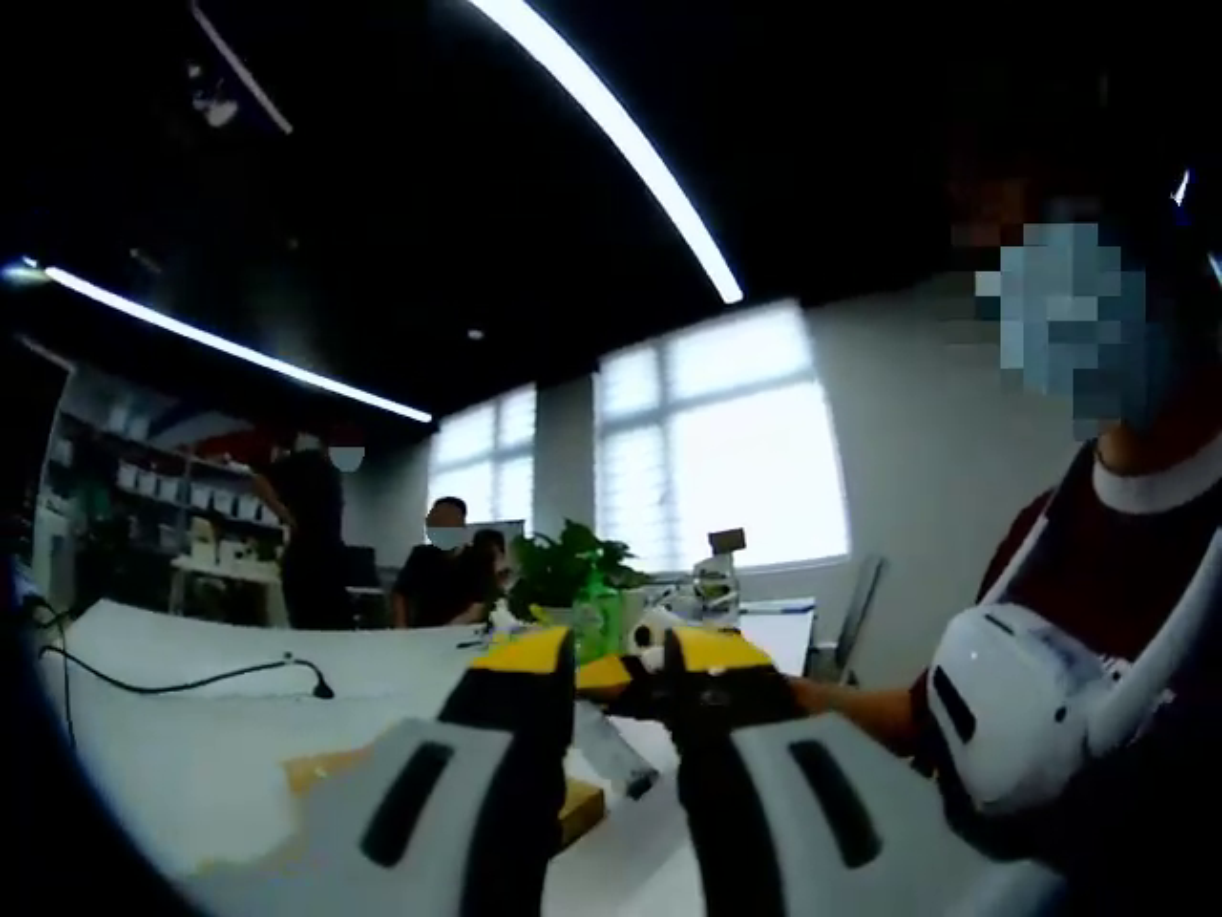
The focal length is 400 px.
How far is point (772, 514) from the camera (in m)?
2.315
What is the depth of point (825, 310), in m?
2.378
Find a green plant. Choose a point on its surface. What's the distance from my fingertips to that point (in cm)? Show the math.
Where the fingertips would meet: pixel (615, 608), depth ≈ 12.4 cm
Green plant: pixel (554, 564), depth ≈ 100.1 cm
Ahead = object depth − fingertip depth = 100.1 − 12.4 = 87.7 cm
Right of the fingertips ≈ -17.5 cm
Down from the fingertips ≈ 23.4 cm
Distance = √(ahead² + right² + down²) = √(87.7² + (-17.5)² + 23.4²) = 92.4 cm
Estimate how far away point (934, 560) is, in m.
1.687
